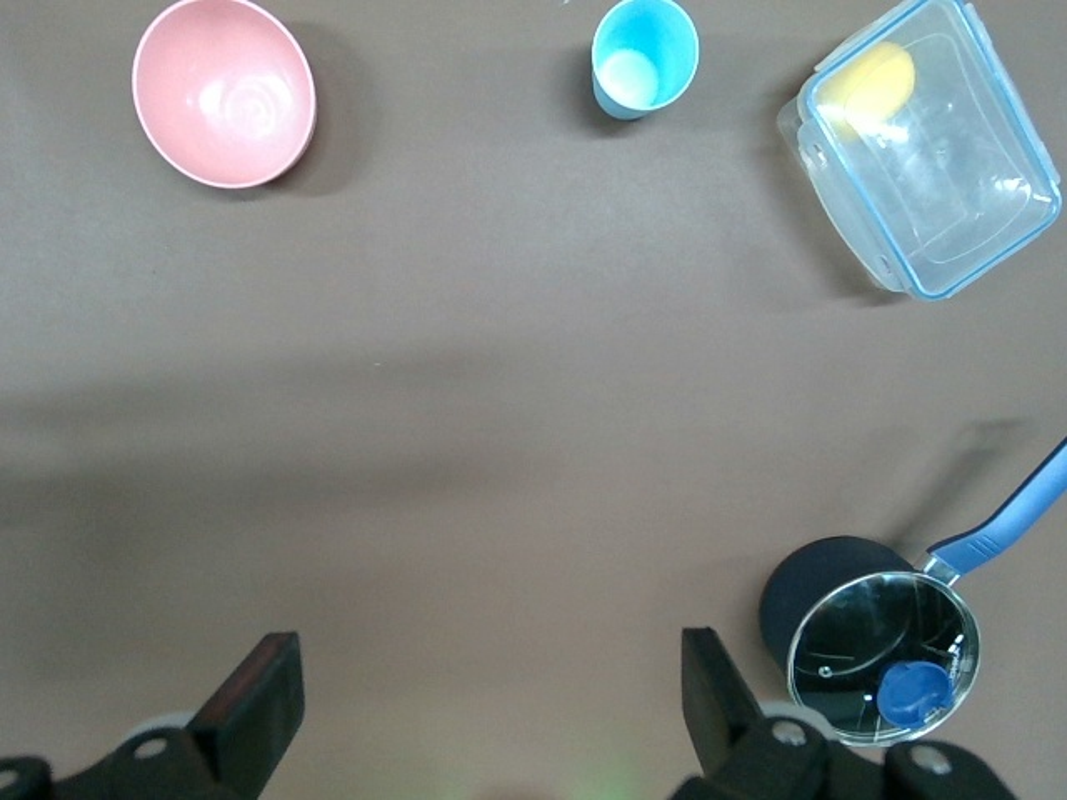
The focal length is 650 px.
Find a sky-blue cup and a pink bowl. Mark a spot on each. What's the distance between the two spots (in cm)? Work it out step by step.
Sky-blue cup: pixel (646, 42), depth ≈ 51.5 cm
Pink bowl: pixel (224, 87), depth ≈ 51.8 cm
Difference across the image ≈ 34.3 cm
Depth difference = 51.8 - 51.5 = 0.3 cm
Straight-line distance = √(difference across the image² + depth difference²) = √(34.3² + 0.3²) = 34.3 cm
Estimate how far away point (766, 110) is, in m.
0.541
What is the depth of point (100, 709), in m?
0.645
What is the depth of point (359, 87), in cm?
53.1
